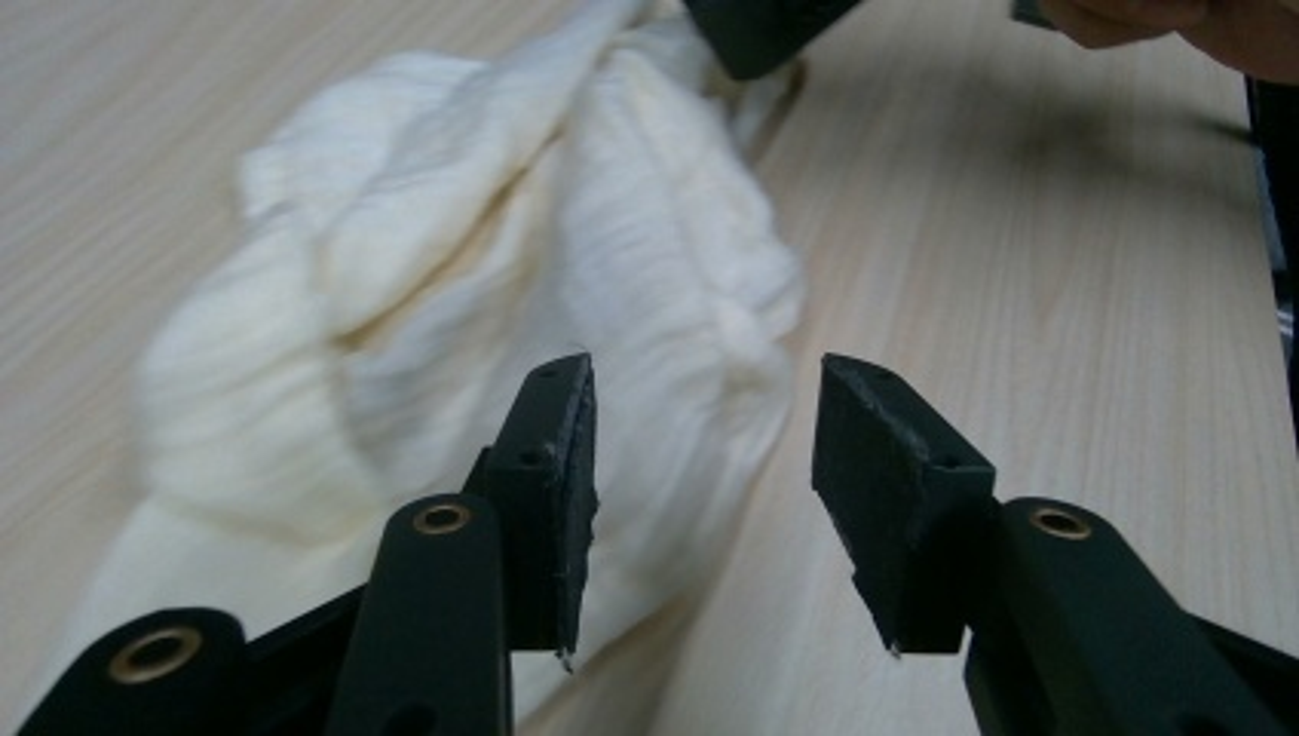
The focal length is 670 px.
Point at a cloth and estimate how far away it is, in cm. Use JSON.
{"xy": [461, 289], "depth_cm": 17.4}
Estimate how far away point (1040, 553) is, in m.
0.063
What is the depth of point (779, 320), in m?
0.171
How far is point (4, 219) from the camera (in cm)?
17.5
